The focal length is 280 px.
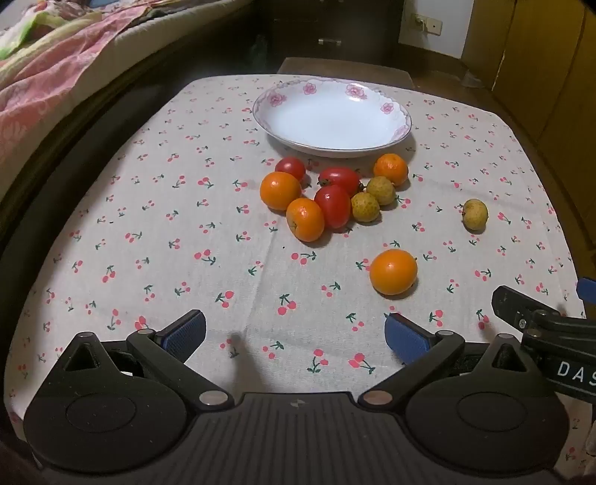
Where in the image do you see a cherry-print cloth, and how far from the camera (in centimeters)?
(186, 224), 23.8 centimeters

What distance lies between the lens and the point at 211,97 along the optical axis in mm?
380

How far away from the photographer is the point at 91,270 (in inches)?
8.17

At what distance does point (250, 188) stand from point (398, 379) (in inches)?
9.06

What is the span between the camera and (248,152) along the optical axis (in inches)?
11.54

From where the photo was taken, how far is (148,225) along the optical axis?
0.777 ft

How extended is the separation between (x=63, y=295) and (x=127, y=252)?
0.083 m

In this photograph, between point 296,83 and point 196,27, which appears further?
point 196,27

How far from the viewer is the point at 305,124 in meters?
0.316

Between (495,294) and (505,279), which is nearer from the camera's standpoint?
(495,294)

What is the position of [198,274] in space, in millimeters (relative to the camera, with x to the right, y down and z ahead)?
(-79, 19, 211)

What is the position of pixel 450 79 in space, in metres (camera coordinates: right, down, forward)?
(0.823, -0.923, 1.123)

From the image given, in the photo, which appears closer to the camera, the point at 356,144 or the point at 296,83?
the point at 356,144

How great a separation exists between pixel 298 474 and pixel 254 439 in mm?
13

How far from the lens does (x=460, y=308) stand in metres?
0.192

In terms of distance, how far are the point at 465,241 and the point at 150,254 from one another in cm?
28.7

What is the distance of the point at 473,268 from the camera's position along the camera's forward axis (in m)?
0.212

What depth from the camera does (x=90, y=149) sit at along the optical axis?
27.1 centimetres
